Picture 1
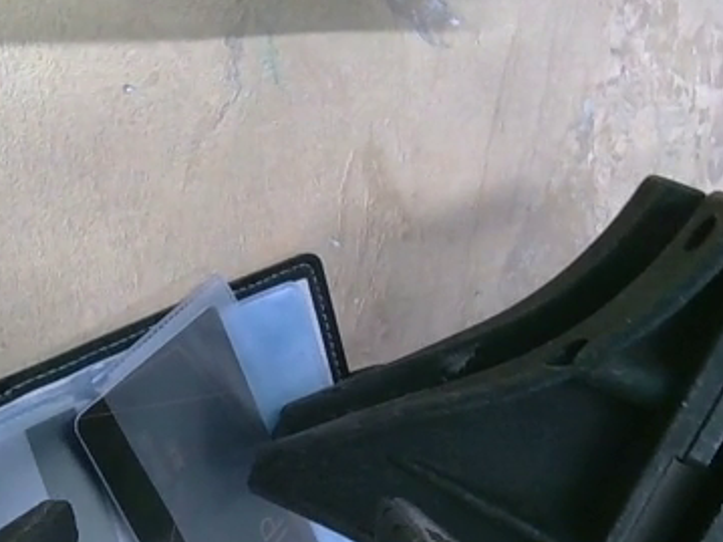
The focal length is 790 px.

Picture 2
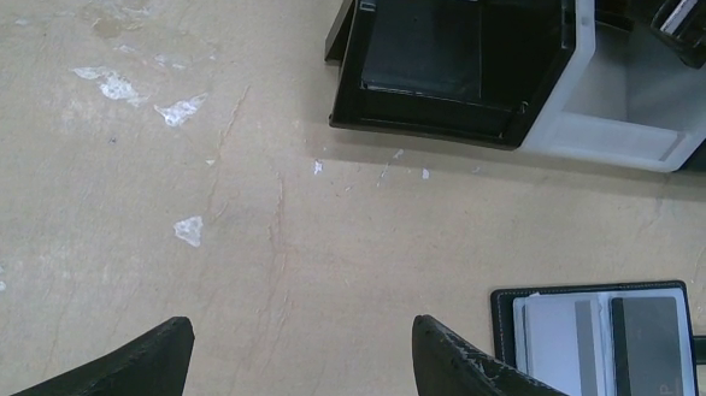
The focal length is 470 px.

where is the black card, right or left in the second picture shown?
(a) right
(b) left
a
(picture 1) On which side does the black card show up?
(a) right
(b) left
b
